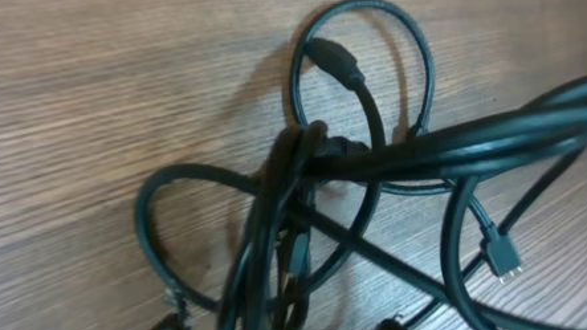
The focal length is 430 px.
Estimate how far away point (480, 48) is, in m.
0.316
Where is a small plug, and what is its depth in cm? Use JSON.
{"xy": [327, 52], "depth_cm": 23.3}
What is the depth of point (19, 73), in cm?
16.4
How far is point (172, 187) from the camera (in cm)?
19.8
